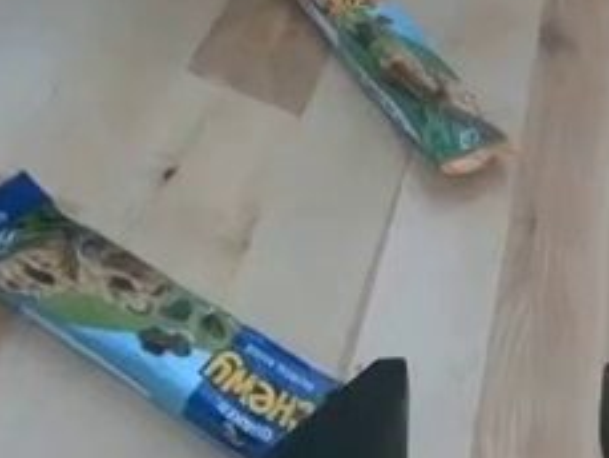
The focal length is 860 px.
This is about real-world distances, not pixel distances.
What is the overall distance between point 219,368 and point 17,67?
0.137 metres

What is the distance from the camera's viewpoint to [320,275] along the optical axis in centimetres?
29.3

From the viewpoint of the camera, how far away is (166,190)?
0.297 meters

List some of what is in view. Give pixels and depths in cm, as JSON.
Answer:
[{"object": "blue-wrapped bar", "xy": [126, 318], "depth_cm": 24.8}]

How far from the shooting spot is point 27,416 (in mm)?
241

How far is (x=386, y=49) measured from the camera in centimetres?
34.5

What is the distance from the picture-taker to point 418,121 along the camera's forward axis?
0.332 metres

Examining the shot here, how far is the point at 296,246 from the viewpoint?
0.975 feet

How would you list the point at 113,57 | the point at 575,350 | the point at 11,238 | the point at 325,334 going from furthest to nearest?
the point at 113,57 → the point at 575,350 → the point at 325,334 → the point at 11,238

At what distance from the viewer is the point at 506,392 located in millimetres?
282

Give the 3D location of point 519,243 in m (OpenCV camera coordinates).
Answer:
(0.083, 0.006, 0.325)

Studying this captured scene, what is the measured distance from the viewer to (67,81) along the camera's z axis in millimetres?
315

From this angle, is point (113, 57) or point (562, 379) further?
point (113, 57)

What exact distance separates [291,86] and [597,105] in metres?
0.148

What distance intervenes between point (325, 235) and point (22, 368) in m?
0.107

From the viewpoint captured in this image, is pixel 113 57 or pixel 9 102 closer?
pixel 9 102

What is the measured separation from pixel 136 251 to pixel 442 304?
0.339 ft

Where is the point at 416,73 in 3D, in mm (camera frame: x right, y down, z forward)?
(45, -61, 340)
